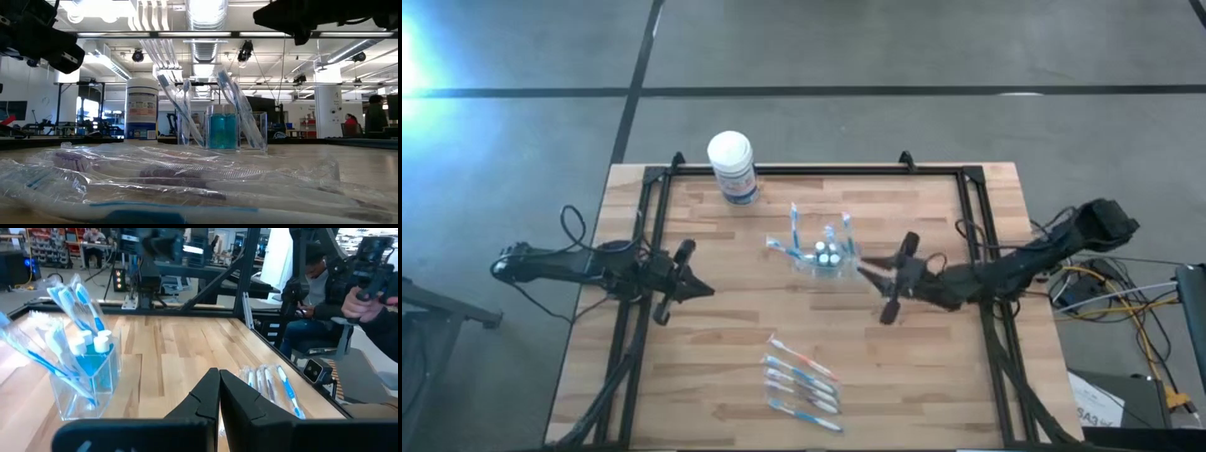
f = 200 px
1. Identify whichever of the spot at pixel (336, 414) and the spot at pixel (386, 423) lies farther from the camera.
Farther: the spot at pixel (336, 414)
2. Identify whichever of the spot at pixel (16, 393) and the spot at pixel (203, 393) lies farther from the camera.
Farther: the spot at pixel (16, 393)
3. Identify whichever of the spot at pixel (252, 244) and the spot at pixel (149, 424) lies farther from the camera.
Farther: the spot at pixel (252, 244)
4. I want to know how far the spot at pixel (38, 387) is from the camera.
Approximately 29.2 cm.
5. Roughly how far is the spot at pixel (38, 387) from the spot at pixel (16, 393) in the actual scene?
Roughly 2.5 cm.
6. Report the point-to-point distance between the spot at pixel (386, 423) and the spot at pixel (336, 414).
I'd say 37.0 cm.
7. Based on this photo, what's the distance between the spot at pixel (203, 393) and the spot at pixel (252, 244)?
That's roughly 69.8 cm.
